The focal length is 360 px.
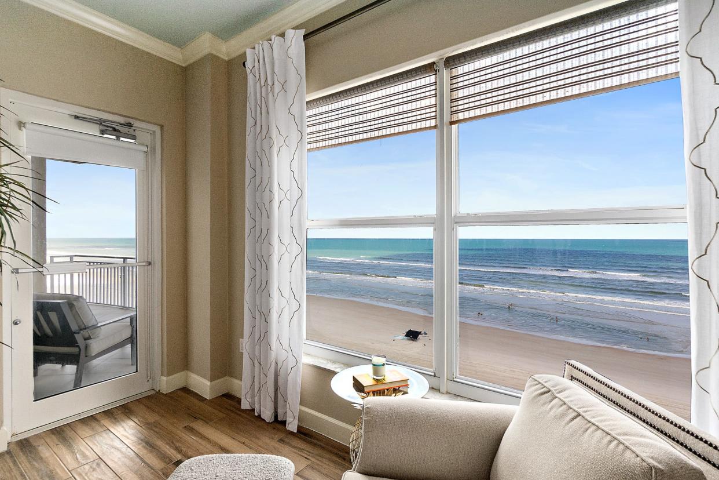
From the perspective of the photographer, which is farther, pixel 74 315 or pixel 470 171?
pixel 74 315

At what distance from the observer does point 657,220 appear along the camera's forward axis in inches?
54.4

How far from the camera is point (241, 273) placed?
2760 mm

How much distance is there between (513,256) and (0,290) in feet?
9.46

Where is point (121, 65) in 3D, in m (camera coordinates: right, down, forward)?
(-1.71, -1.25, 2.57)

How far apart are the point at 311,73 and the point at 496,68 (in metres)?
1.19

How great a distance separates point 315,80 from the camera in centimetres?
233

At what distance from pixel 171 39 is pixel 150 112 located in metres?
0.58

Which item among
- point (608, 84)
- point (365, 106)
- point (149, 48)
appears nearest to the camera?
point (608, 84)

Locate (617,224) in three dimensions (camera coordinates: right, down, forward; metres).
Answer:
(1.06, -0.07, 1.47)

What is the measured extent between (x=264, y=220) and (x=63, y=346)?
5.14 ft

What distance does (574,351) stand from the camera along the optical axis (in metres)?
1.64

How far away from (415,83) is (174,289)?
237cm

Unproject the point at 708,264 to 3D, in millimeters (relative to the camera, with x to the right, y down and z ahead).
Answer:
(1108, 76, 1136)

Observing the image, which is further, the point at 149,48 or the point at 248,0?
the point at 149,48

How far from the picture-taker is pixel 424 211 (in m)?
2.06

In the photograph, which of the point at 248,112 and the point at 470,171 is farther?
the point at 248,112

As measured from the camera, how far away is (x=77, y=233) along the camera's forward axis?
2451 mm

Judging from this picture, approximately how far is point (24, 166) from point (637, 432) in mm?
3138

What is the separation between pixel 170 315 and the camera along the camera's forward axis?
2.85m

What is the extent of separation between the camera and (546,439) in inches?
37.5

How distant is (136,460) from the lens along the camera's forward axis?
2.00 meters

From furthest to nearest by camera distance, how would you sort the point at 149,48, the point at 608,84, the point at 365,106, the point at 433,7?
the point at 149,48
the point at 365,106
the point at 433,7
the point at 608,84
